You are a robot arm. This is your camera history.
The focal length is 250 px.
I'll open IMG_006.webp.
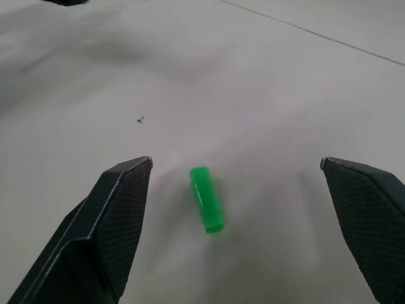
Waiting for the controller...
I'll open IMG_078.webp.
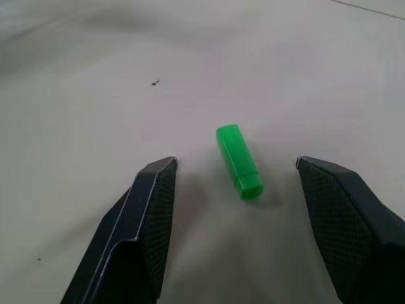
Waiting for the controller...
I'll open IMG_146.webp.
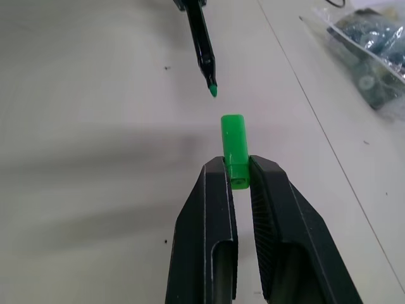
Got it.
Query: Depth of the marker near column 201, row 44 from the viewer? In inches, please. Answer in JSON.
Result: {"answer_in": 7.1}
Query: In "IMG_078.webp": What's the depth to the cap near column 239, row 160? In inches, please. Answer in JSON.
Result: {"answer_in": 3.9}
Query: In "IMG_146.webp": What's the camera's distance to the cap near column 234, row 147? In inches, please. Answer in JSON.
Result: {"answer_in": 4.0}
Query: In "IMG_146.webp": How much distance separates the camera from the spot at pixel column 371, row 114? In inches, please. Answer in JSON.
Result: {"answer_in": 16.1}
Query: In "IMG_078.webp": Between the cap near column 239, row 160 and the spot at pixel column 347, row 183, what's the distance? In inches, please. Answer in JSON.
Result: {"answer_in": 1.6}
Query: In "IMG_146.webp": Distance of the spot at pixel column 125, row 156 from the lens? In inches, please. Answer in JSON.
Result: {"answer_in": 6.4}
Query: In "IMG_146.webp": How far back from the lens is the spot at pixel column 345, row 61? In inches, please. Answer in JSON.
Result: {"answer_in": 15.0}
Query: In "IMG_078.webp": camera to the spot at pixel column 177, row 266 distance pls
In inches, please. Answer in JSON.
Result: {"answer_in": 3.4}
